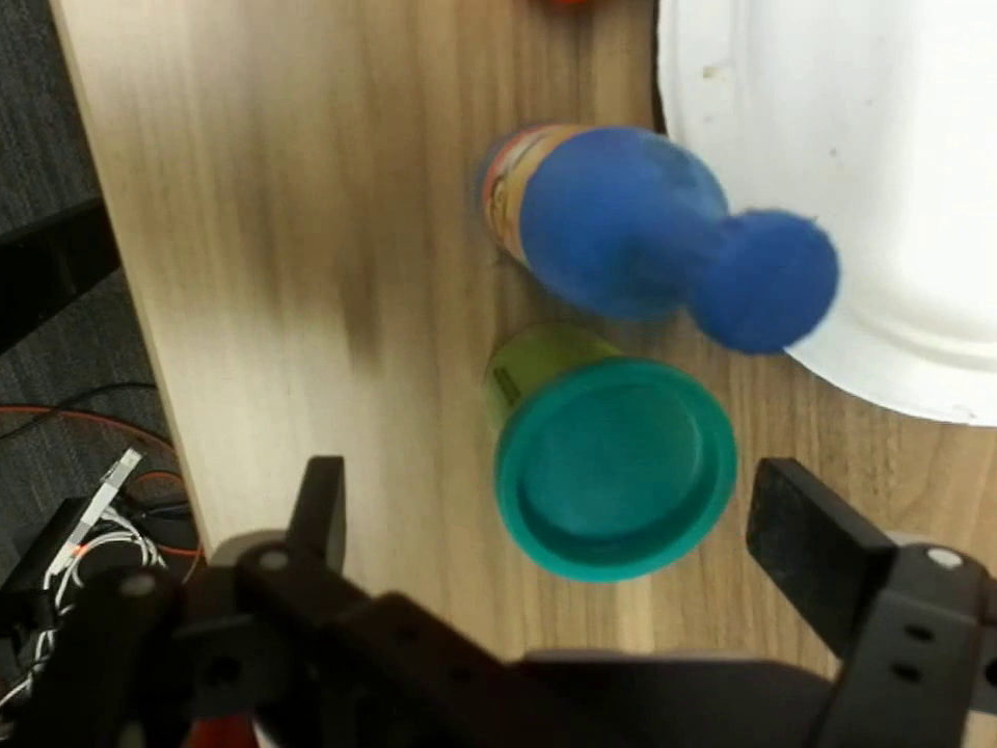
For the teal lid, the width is 5.0 cm.
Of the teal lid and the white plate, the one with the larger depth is the white plate.
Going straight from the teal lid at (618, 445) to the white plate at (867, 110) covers 11.0 cm.
